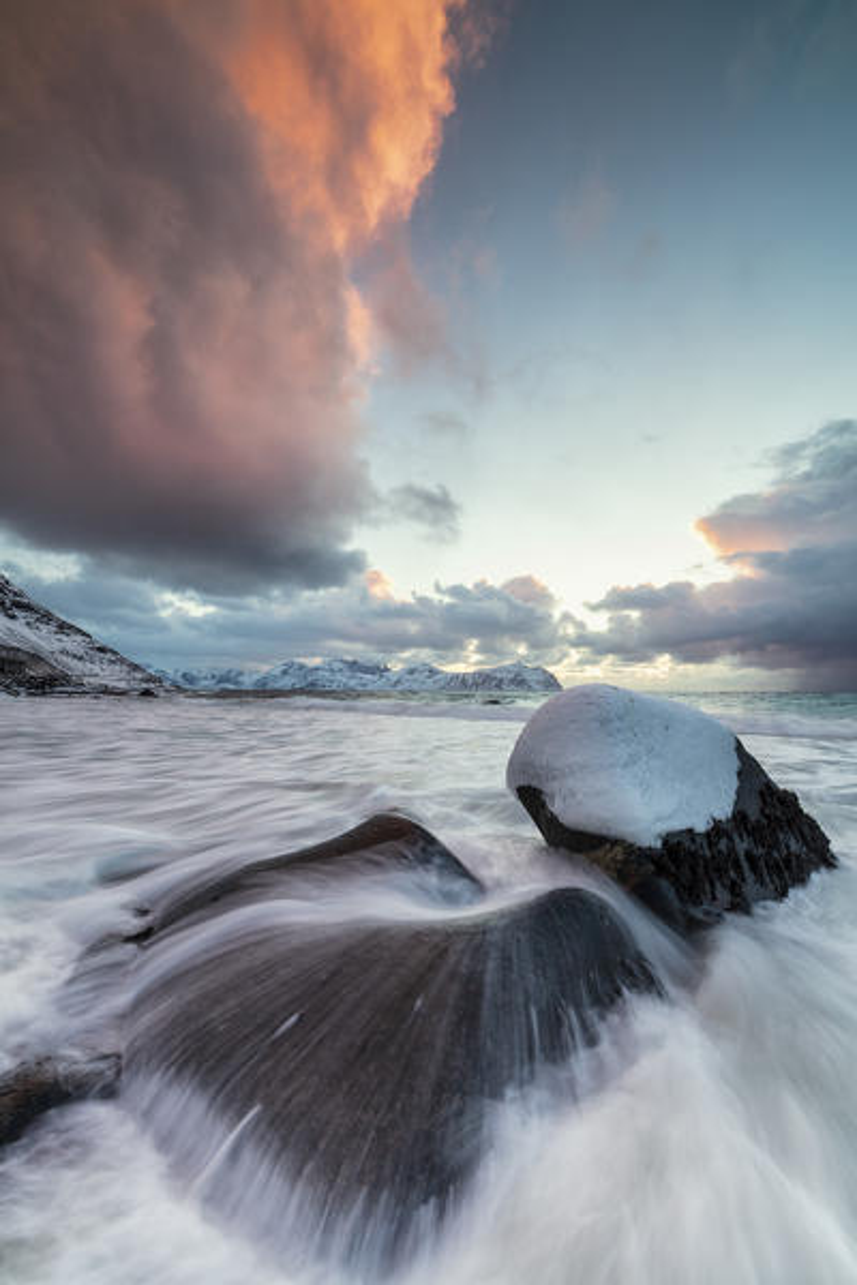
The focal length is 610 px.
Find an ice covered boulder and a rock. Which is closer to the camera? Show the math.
Ice covered boulder: at (660, 804), depth ~ 236.8 cm
Rock: at (356, 1035), depth ~ 132.6 cm
Compare the depths: 132.6 < 236.8
Closer to the camera: rock
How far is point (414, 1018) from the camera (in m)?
1.355
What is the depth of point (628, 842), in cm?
230.5
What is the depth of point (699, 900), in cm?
222.0
